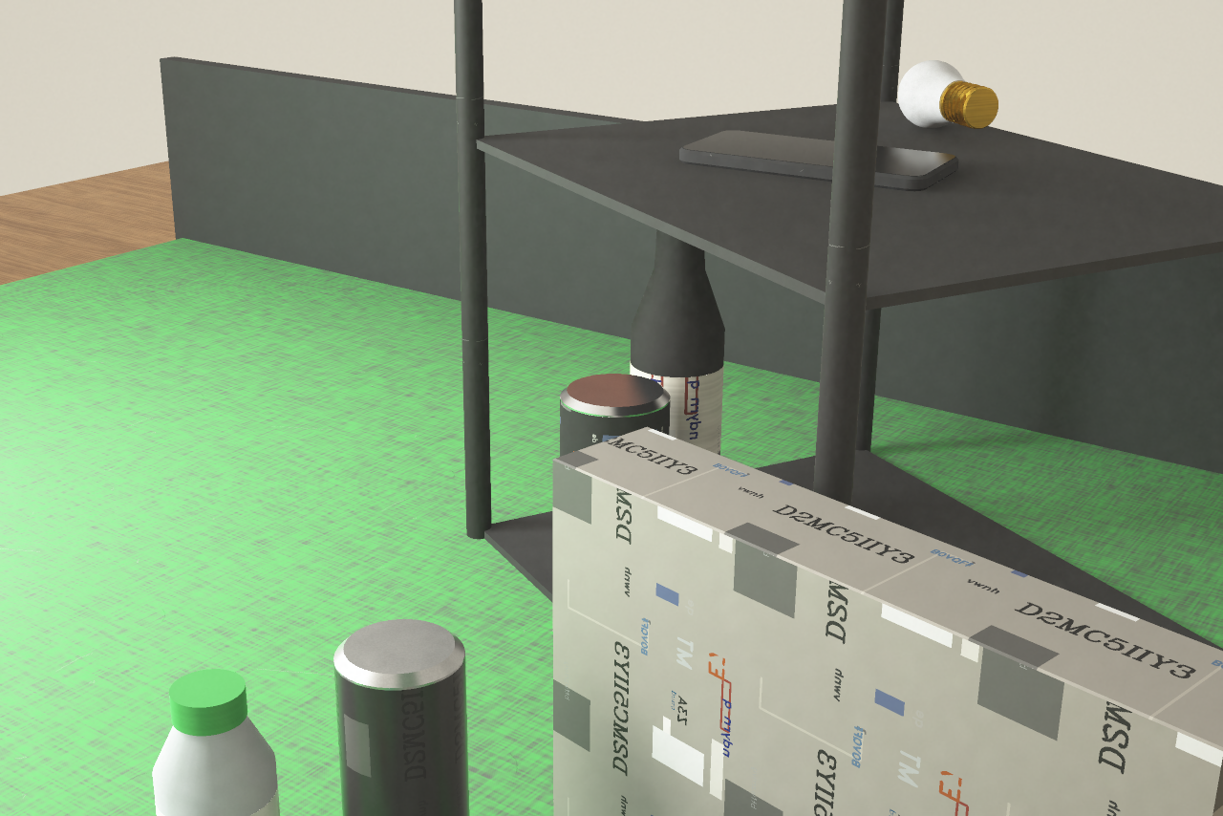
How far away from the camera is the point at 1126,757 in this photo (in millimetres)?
493

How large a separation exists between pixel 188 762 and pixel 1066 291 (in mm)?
792

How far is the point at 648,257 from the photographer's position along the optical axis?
1402 millimetres

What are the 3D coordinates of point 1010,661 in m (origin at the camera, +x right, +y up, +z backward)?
(0.131, -0.083, -0.518)

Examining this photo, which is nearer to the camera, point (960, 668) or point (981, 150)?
point (960, 668)

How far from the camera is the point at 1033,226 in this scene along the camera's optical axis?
2.508ft

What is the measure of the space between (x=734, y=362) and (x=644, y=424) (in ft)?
1.543

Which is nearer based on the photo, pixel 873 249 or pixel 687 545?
pixel 687 545

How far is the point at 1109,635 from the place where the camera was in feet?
1.743

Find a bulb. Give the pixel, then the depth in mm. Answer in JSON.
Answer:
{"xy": [945, 97], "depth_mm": 961}

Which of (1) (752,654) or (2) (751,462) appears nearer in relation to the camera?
(1) (752,654)

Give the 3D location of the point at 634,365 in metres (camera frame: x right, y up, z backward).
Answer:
(0.015, 0.027, -1.003)

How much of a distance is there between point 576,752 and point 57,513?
52.0cm

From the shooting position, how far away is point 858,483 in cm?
112.3

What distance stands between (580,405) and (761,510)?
1.027ft

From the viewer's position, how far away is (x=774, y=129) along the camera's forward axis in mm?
991

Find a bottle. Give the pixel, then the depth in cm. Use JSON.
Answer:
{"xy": [214, 752], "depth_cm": 62.8}

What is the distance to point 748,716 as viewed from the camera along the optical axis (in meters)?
0.619

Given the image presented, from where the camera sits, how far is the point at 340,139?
5.174 ft
